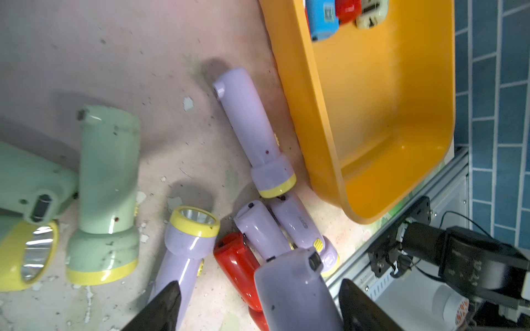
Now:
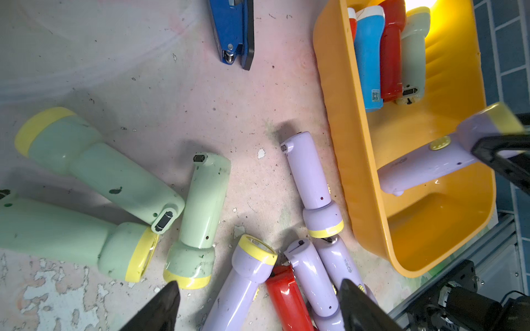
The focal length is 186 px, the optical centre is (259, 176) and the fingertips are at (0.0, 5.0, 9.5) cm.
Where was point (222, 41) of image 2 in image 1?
out of view
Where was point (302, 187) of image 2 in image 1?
[244, 142]
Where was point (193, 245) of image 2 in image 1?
[99, 231]
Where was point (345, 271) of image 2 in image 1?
[301, 228]
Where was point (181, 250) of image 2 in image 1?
[79, 240]
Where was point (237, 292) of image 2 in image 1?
[174, 272]
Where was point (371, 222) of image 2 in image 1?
[325, 173]
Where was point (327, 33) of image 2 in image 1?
out of view
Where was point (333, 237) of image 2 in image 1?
[286, 195]
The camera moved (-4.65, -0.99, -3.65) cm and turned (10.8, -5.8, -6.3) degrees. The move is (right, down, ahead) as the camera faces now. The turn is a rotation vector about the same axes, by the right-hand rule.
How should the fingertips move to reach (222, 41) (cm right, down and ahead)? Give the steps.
Match in image 1: out of view, so can't triangulate
Estimated depth ~ 19.1 cm
Right of the camera ~ -3.8 cm
Down from the camera ~ -13.0 cm
From the fingertips = (right, down, depth) - fingertips = (-3.8, -13.0, 19.1) - (0.0, 5.0, 9.5) = (-3.8, -18.0, 9.6) cm
Between the fingers? no
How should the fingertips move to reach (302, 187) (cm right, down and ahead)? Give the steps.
Match in image 1: (244, 142)
Lens distortion: small
With the camera's turn undone = (244, 142) rotated by (-10.8, 5.8, 6.3) degrees = (265, 177)
Parallax in x = 265 - 302 = -37 px
Pixels from centre = 265 - 259 = 6 px
Depth = (focal length * move right - pixels from centre * move ahead) / parallax = (186 * (-4.65) - 6 * (-3.65)) / (-37) = (-864.9 - (-21.9)) / (-37) = -843 / (-37) = 22.8 cm
Right of the camera ~ 5.4 cm
Down from the camera ~ 1.2 cm
From the fingertips = (right, down, depth) - fingertips = (5.4, 1.2, 22.8) - (0.0, 5.0, 9.5) = (5.4, -3.8, 13.3) cm
Between the fingers? no
